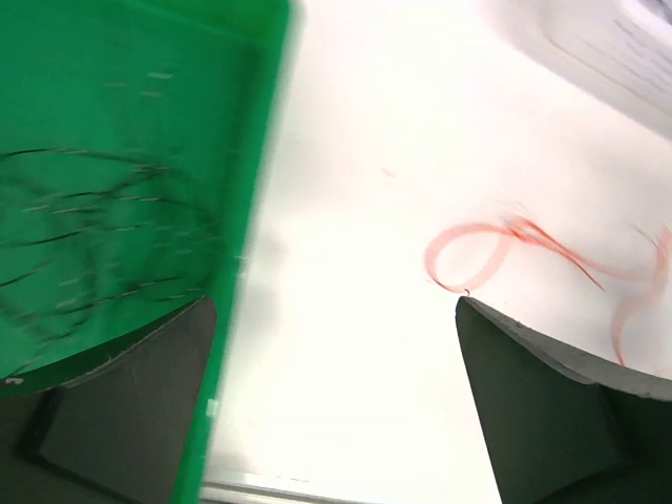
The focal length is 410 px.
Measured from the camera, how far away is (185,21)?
30.5cm

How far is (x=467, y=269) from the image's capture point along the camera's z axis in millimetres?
383

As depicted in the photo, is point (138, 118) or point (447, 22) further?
point (447, 22)

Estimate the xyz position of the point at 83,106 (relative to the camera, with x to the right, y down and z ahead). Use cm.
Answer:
(-18.2, -10.8, 29.0)

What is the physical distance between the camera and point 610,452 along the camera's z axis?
65mm

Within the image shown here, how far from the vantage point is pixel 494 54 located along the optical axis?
15.09 inches

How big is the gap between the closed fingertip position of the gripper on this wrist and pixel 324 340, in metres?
0.20

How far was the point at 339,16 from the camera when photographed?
1.122 ft

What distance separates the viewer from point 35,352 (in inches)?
11.24

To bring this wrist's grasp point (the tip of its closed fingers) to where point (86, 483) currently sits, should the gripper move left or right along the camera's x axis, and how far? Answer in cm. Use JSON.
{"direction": "left", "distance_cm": 4.5}

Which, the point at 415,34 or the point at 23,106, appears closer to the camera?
the point at 23,106

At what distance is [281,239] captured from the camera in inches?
13.15

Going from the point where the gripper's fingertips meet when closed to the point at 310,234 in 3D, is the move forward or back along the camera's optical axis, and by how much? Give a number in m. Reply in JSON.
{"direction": "forward", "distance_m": 0.191}

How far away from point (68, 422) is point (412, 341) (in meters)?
0.32

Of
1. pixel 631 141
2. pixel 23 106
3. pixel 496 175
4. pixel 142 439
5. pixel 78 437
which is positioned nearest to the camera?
pixel 78 437

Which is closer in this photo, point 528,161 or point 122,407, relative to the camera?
point 122,407

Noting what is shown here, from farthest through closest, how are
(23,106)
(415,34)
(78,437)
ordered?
(415,34) → (23,106) → (78,437)

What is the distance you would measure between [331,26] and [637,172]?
0.36 meters

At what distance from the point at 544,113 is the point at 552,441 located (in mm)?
398

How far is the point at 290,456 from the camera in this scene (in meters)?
0.34

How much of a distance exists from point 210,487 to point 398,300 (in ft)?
0.70

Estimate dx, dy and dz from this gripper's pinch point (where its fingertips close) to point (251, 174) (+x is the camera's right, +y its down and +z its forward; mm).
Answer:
(-55, -72, 118)

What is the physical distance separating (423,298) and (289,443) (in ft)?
0.55

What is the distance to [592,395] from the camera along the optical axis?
6.9 centimetres

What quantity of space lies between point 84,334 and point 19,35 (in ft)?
0.69

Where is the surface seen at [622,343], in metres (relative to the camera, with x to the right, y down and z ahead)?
(0.307, 0.092, 0.441)

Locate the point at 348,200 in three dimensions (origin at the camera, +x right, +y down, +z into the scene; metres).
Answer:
(0.008, -0.049, 0.348)
